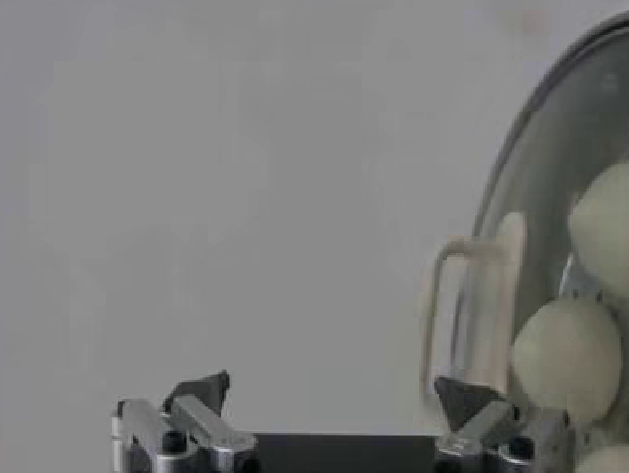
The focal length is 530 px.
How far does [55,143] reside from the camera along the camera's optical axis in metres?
0.570

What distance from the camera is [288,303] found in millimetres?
584

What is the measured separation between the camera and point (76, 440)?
56.3 centimetres

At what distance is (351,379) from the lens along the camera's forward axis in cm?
58.0

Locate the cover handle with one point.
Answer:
[471,319]

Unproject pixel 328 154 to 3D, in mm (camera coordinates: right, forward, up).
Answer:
(15, 577, 88)

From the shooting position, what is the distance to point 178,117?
0.573 metres

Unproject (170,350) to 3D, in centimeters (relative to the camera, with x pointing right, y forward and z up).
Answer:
(-15.9, 57.6, -12.5)

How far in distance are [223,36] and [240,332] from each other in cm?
32.2

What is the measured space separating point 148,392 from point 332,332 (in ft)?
0.699

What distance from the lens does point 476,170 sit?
0.567 meters

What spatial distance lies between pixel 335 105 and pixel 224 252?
200mm

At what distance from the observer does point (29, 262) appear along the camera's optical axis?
56.7 centimetres

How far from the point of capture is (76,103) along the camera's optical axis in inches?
22.48

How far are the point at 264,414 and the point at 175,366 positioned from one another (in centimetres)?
11.2
